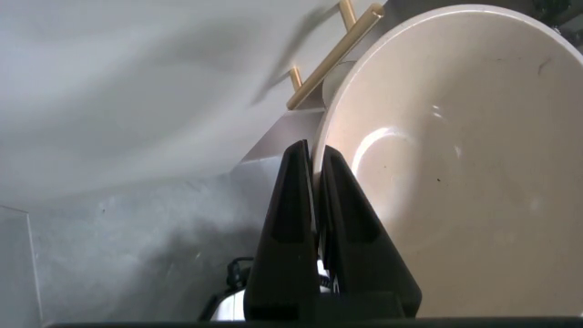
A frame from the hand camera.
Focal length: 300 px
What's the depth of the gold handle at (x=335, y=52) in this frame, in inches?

8.5 in

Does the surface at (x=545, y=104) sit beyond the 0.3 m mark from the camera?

No

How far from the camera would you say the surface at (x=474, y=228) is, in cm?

15.9 cm

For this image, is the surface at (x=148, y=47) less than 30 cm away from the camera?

Yes

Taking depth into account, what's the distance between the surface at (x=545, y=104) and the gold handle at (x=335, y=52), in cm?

12.9 cm

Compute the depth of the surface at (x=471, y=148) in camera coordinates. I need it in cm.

16.0 cm

